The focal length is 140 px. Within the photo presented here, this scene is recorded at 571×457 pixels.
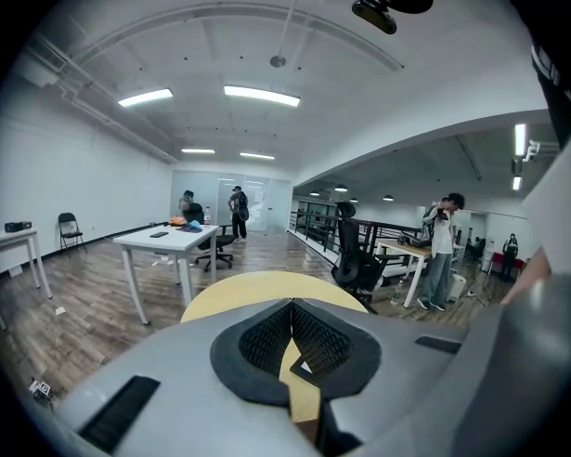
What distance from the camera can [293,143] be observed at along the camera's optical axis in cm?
497.7

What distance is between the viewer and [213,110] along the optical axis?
119.99 inches

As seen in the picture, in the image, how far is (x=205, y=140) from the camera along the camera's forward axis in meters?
4.813

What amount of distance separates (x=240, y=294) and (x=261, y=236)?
461.1 cm

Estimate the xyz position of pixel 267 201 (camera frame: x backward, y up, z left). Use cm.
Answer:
(-583.5, 115.6, 74.6)

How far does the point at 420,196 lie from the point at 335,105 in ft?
16.266

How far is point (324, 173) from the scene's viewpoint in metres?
3.558

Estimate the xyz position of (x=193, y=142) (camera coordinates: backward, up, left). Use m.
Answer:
(-4.755, 3.562, 3.836)

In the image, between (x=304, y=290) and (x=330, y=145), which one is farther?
(x=330, y=145)

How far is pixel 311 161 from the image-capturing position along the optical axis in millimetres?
4374

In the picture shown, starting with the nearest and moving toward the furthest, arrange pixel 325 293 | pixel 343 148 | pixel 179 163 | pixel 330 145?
pixel 325 293
pixel 343 148
pixel 330 145
pixel 179 163

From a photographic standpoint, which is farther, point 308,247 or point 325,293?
point 308,247

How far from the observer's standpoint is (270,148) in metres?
5.481

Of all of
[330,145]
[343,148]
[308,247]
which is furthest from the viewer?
[308,247]

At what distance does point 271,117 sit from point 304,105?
3.629 ft

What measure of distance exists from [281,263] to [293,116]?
3.851 metres

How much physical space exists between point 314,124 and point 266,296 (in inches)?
180.00

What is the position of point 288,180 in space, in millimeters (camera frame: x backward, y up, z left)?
(-5900, 2076, -112)

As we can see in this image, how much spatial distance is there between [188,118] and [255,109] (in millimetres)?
2287

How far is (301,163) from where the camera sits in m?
5.450

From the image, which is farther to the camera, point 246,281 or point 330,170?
point 330,170

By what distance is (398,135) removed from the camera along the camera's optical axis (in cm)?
135.7

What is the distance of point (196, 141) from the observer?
4.760 m
